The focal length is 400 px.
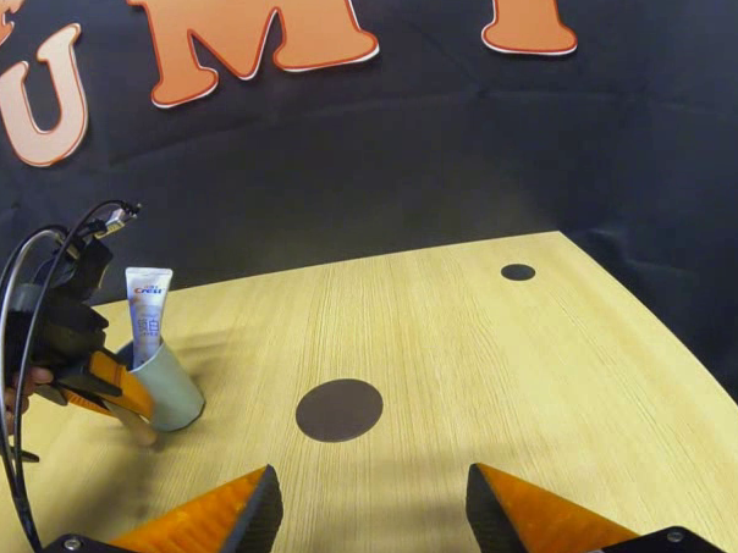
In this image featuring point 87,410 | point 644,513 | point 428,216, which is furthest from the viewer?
point 428,216

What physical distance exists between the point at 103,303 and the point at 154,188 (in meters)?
0.340

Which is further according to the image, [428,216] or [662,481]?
[428,216]

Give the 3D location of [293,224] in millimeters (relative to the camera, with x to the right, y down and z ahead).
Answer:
(-120, -97, 613)

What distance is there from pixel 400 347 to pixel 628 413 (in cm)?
25.9

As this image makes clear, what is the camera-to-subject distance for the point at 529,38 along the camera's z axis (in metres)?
0.422

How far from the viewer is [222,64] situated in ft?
1.458

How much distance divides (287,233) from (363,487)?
0.464m

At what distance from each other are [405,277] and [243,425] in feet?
1.087

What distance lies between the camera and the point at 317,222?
0.612m

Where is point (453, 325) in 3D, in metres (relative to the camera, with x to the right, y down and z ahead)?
(0.101, 0.065, 0.452)

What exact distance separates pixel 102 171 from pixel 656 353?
835mm

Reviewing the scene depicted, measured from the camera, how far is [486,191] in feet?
1.901

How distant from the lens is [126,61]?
1.376 feet

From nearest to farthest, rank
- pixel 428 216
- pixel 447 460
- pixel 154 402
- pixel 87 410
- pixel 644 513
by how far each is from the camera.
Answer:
1. pixel 644 513
2. pixel 447 460
3. pixel 154 402
4. pixel 87 410
5. pixel 428 216

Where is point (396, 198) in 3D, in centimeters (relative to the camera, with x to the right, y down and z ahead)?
(4.2, -13.7, 58.9)

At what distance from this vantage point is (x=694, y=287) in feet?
1.796

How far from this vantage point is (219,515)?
10.0 cm

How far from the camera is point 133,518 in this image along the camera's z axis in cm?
24.9

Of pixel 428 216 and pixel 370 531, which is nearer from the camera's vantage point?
pixel 370 531

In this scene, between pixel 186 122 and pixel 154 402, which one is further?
pixel 186 122

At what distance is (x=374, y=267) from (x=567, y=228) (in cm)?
34.6

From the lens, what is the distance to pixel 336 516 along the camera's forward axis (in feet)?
0.811
